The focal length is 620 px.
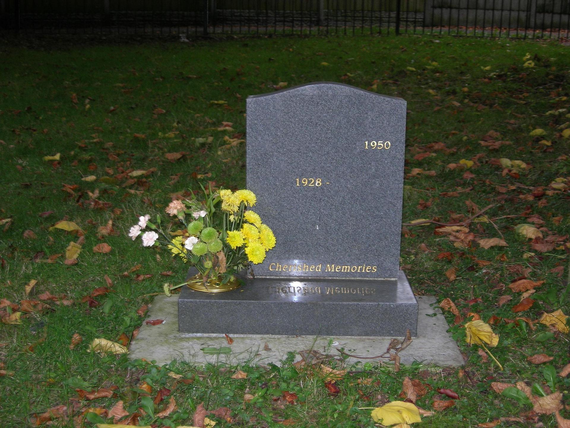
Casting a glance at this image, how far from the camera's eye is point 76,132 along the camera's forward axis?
7441 mm

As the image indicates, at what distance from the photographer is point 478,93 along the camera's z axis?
331 inches

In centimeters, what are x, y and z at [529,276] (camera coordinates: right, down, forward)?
(161, 41, 405)

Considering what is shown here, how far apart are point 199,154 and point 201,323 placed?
3.54m

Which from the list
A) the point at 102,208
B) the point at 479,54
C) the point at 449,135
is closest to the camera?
the point at 102,208

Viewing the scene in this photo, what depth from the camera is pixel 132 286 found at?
159 inches

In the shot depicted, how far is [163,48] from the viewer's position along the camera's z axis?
456 inches

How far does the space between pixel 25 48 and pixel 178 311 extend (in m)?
9.67

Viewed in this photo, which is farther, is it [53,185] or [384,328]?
[53,185]

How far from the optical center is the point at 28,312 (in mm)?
3664

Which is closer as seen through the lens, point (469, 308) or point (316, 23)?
point (469, 308)

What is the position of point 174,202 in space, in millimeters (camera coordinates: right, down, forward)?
(-615, -65, 3439)

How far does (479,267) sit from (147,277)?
228cm

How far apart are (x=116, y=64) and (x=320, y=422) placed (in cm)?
898

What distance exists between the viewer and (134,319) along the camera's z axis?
3602mm

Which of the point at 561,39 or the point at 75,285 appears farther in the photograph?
the point at 561,39

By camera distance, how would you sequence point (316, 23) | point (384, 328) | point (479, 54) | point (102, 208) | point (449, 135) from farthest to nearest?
1. point (316, 23)
2. point (479, 54)
3. point (449, 135)
4. point (102, 208)
5. point (384, 328)

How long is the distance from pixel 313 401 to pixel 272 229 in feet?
3.92

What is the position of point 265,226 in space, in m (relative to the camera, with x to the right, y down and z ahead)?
(-0.11, 0.07, 3.57)

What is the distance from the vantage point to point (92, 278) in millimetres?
4145

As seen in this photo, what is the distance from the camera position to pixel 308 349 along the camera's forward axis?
3.27 meters

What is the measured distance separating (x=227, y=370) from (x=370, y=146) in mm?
1493

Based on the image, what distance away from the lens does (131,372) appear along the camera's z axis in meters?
3.09
